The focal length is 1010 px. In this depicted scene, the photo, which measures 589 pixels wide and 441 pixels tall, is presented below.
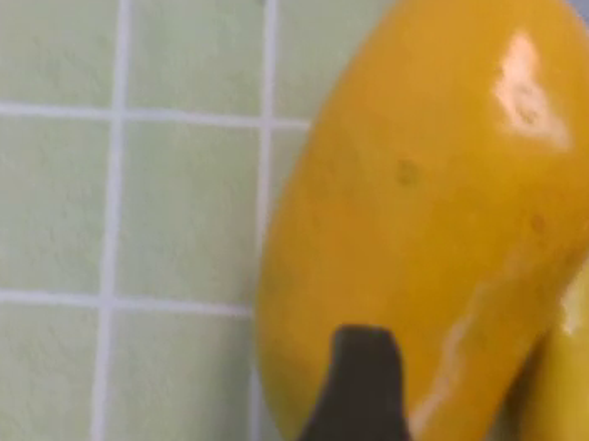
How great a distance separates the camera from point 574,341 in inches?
9.21

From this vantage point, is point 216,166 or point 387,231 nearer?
point 387,231

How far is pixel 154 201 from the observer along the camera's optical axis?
0.851ft

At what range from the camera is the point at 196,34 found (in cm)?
26.4

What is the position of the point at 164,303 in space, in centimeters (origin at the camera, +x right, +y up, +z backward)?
(-3.3, -2.1, -25.6)

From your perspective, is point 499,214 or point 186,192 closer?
point 499,214

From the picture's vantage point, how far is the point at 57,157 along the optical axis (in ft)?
0.861

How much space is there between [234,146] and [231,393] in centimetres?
6.3

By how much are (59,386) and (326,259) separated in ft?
0.292

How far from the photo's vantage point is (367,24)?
0.855 ft

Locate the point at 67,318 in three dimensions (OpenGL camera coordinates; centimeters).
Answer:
(-5.8, -2.5, -25.7)

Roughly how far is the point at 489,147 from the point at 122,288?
0.354 ft

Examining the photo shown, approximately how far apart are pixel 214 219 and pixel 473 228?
8.4 centimetres

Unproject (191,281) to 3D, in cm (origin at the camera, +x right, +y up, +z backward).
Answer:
(-2.6, -1.5, -25.6)

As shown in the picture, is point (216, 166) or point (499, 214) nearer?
point (499, 214)

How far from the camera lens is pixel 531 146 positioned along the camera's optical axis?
0.193m

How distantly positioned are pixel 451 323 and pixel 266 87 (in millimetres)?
91

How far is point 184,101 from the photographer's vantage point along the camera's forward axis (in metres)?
0.262

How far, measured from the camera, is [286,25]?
26.3 centimetres

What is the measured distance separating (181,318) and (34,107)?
0.068 m

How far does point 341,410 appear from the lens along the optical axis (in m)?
0.092
